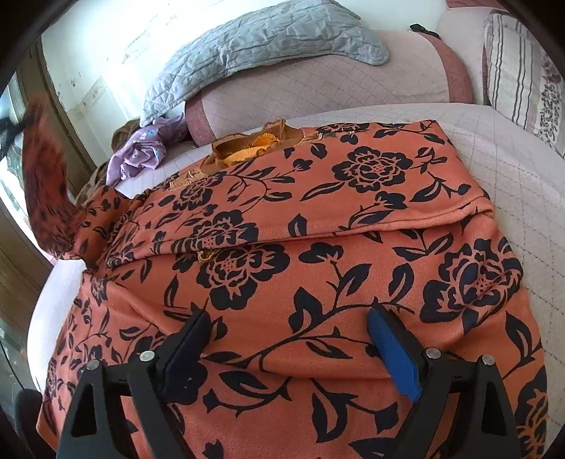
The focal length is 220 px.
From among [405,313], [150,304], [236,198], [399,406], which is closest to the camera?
[399,406]

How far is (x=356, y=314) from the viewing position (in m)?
0.115

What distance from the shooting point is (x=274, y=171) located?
21.8 centimetres

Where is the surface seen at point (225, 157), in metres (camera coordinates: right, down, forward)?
(-0.088, -0.136, 0.306)

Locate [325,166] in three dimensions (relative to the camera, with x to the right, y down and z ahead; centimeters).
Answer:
(4.0, -7.8, 19.9)

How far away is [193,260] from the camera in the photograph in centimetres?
17.9

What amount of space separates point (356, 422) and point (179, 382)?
85 millimetres

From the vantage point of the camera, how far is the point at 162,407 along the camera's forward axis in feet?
0.154

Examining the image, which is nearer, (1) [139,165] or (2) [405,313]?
(2) [405,313]

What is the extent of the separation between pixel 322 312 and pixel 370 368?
43mm

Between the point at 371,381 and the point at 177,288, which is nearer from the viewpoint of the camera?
the point at 371,381

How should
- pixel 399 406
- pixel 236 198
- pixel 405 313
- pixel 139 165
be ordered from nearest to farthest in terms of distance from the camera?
1. pixel 399 406
2. pixel 405 313
3. pixel 236 198
4. pixel 139 165

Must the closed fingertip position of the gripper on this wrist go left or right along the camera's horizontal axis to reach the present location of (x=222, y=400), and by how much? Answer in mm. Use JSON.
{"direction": "left", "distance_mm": 34}

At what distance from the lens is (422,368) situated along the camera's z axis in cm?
6.2

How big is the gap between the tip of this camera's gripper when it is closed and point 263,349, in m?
0.030

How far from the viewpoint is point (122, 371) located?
0.061m

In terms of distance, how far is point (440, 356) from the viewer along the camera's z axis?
0.064 metres

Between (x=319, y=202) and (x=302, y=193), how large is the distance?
21 millimetres

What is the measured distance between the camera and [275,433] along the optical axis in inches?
3.14

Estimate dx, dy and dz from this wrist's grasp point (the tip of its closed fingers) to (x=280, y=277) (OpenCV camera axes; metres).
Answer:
(-0.003, -0.016, 0.016)

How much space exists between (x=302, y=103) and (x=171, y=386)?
0.533 m

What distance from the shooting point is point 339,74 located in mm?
354

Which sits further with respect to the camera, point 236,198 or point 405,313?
point 236,198

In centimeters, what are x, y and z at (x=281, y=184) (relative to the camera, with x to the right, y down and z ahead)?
(-0.2, -5.9, 19.9)

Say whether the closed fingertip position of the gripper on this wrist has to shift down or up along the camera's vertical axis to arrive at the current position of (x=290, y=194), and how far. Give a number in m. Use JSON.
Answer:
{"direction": "up", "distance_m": 0.082}

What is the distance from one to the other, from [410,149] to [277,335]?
0.206 meters

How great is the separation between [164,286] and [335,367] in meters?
0.152
